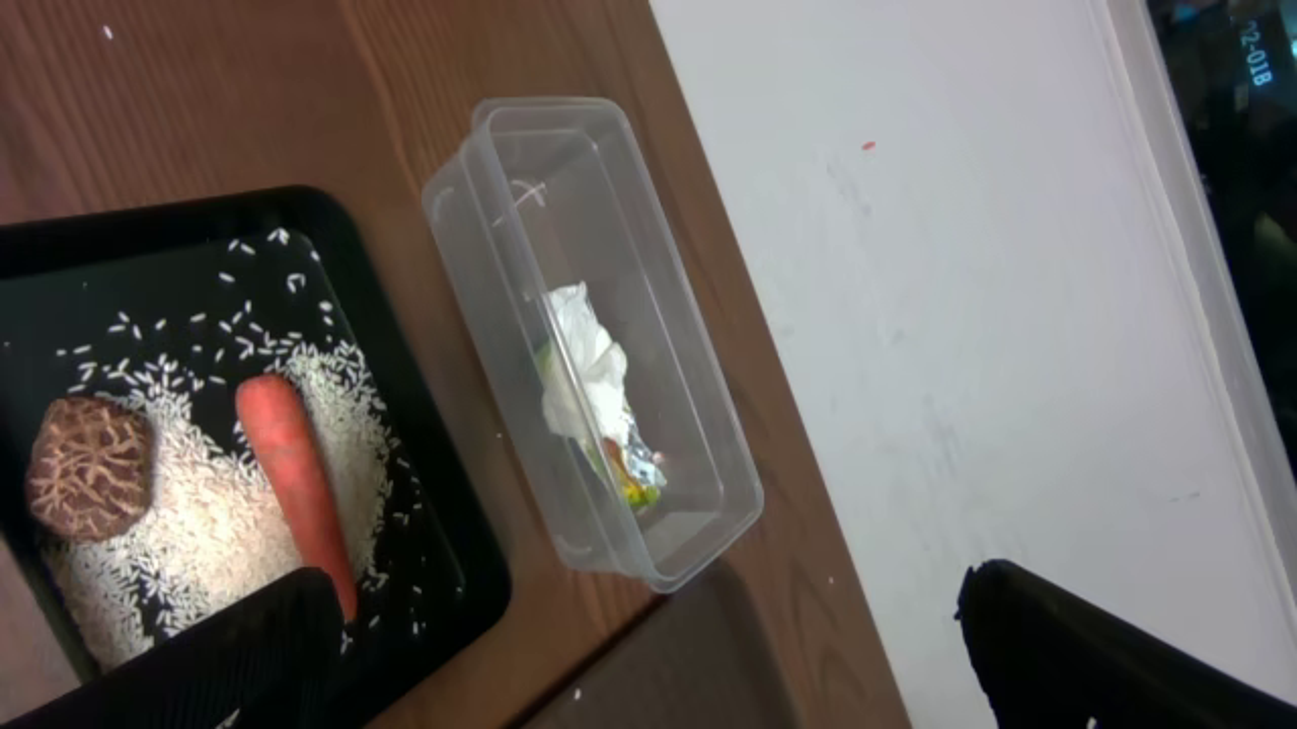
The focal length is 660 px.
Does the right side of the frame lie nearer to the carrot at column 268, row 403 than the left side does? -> no
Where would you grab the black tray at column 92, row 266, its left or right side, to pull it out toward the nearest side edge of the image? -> left
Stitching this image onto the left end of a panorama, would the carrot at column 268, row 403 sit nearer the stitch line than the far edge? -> no
